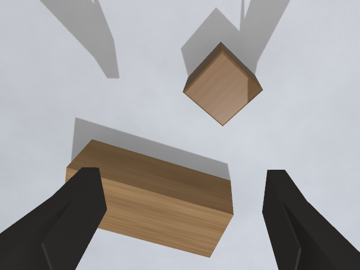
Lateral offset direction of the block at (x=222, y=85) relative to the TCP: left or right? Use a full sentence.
To line up with the block at (x=222, y=85), the gripper must shift right.
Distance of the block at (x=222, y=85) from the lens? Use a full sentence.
In this image, the depth of the block at (x=222, y=85) is roughly 12.1 cm.
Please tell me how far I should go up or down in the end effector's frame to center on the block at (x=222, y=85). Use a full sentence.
From the hand camera's perspective, the block at (x=222, y=85) is offset from the gripper centerline by 3.8 cm up.
